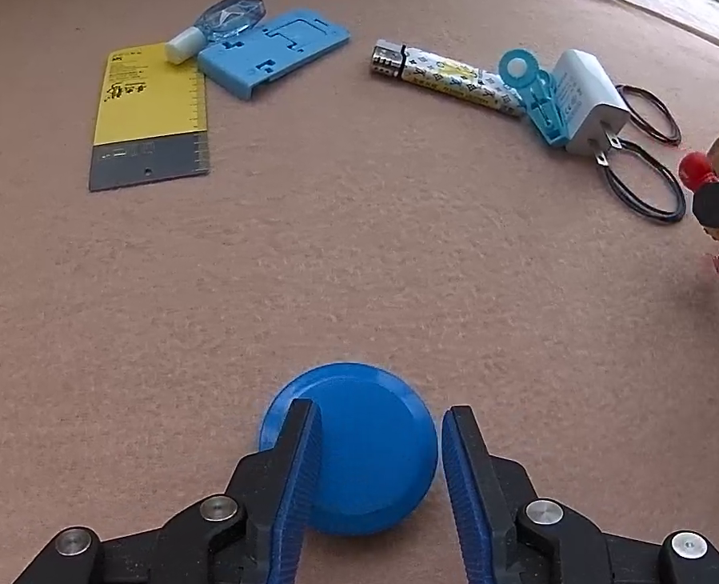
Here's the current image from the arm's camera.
Prompt: Camera-to-pixel (205,324) range, in metres?
Response: Approximately 0.155 m.

Prompt: How much distance lies between pixel (544,296) and pixel (214,302), point to point, in metres?
Response: Approximately 0.122 m.

Prompt: How far does pixel (9,360) lie from the point of view of this shot, in metres?
Response: Approximately 0.135 m.

Prompt: Which of pixel (156,520) and pixel (214,302) is the camera farther from?
Response: Pixel (214,302).

